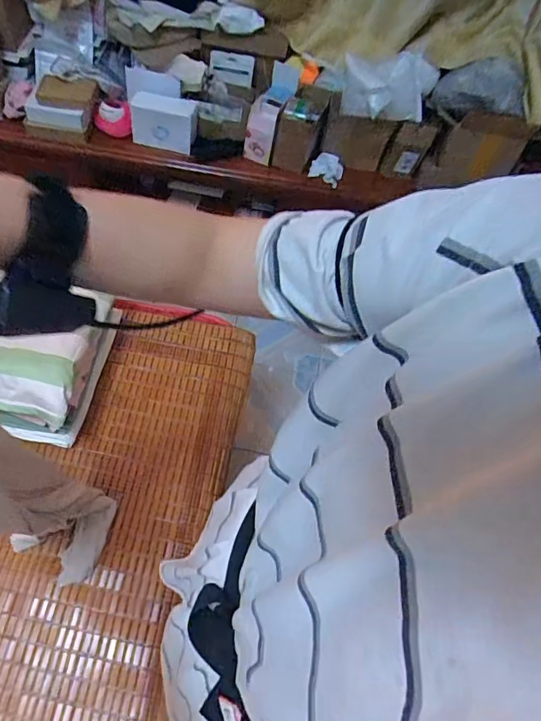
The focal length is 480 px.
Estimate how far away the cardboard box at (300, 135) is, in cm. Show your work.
Endpoints: (312, 86), (292, 172)
Real span ≈ 21.6 cm
Span in the image = √((312 - 292)² + (172 - 86)²) = 88 px
Depth = focal length × real span / span in the image = 480 × 21.6 / 88 = 117.8 cm
